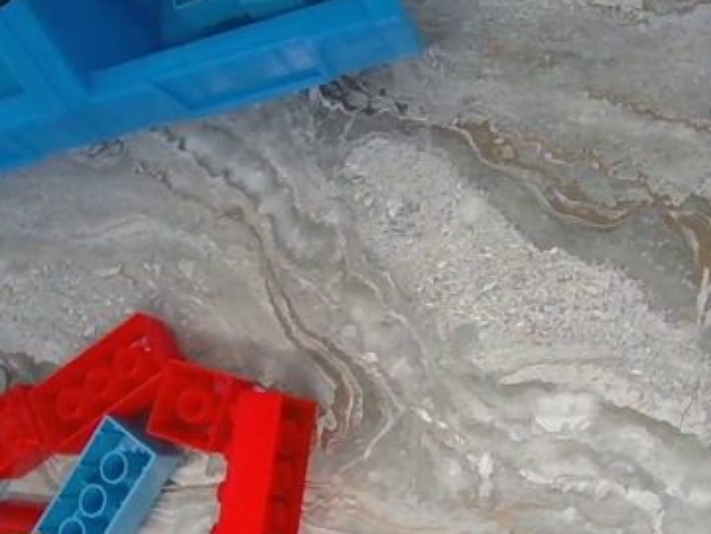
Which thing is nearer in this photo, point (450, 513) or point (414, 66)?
point (450, 513)

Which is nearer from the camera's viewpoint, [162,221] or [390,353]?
[390,353]

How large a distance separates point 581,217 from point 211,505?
19.7cm

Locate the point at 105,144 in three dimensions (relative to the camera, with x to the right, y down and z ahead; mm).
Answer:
(-127, -62, 406)

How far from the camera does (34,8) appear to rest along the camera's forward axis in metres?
0.32

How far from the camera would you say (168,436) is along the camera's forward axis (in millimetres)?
319

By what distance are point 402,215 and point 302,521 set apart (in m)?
0.13

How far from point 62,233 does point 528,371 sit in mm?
245

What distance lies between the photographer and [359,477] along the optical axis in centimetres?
31.1

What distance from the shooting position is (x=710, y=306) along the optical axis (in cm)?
27.9

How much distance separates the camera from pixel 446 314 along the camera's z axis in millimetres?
316

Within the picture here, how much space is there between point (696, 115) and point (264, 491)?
0.738 ft

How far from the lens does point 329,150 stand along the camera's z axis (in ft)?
1.17

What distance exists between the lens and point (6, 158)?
0.38 m

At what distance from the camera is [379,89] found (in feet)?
1.17

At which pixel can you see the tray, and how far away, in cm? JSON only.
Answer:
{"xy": [93, 77], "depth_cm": 34.4}

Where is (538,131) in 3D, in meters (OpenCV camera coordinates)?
(0.078, -0.058, 0.322)

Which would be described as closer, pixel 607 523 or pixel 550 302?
pixel 607 523
